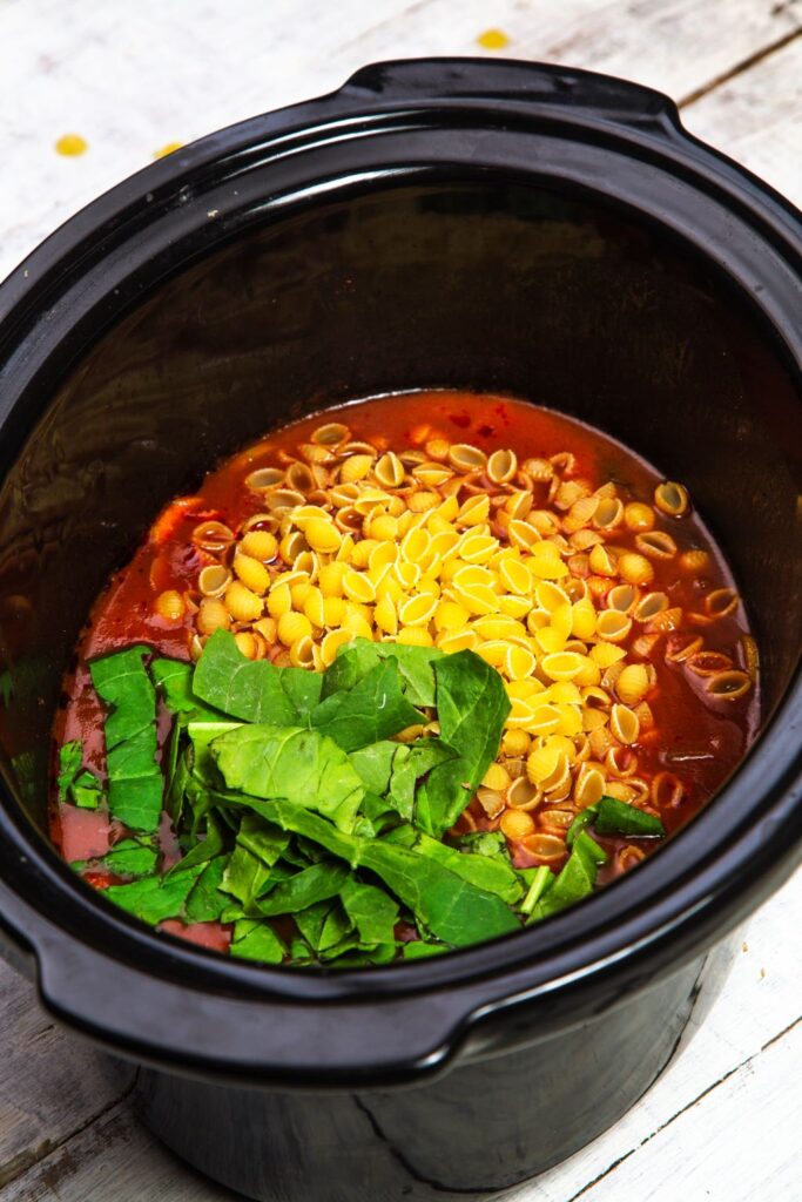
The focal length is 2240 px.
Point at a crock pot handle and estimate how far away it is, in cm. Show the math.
Pixel: (516, 89)
Opposite edges: (352, 75), (674, 106)
Apparent size = √((674 − 352)² + (106 − 75)²) = 323 px
Physical size ≈ 9.9 cm
Depth = focal length × physical size / apparent size = 2240 × 9.9 / 323 = 68.7 cm
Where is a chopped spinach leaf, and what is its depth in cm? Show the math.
Pixel: (130, 738)
Opposite edges: (120, 652), (140, 830)
Apparent size = √((140 − 120)² + (830 − 652)²) = 179 px
Physical size ≈ 5.5 cm
Depth = focal length × physical size / apparent size = 2240 × 5.5 / 179 = 68.8 cm
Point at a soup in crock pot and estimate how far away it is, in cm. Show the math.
Pixel: (403, 686)
Opposite edges: (56, 805), (730, 574)
Apparent size = √((730 − 56)² + (805 − 574)²) = 712 px
Physical size ≈ 21.7 cm
Depth = focal length × physical size / apparent size = 2240 × 21.7 / 712 = 68.3 cm
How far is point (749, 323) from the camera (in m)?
0.660
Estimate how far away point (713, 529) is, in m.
0.731
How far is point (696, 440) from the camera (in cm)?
72.8
